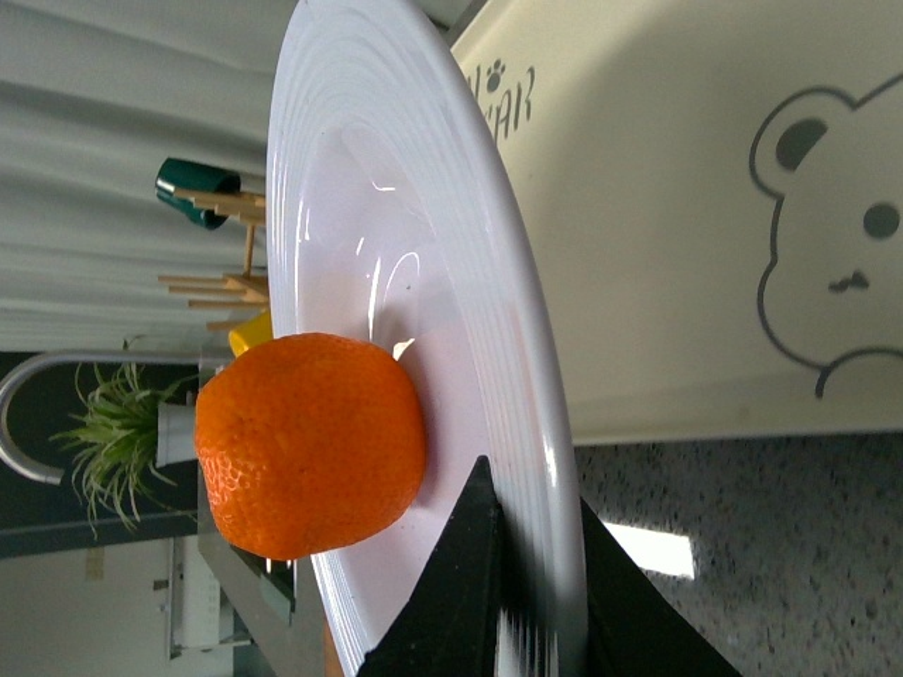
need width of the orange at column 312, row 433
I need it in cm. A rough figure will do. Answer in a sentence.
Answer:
The orange at column 312, row 433 is approximately 6 centimetres in width.
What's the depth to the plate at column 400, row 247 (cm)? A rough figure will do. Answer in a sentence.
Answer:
The plate at column 400, row 247 appears at a camera distance of 17 centimetres.
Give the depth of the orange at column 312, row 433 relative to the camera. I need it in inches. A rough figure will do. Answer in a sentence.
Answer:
In this image, the depth of the orange at column 312, row 433 is roughly 6 inches.
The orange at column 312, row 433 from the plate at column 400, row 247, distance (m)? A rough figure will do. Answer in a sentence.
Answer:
Between the orange at column 312, row 433 and the plate at column 400, row 247, the distance is 0.06 metres.
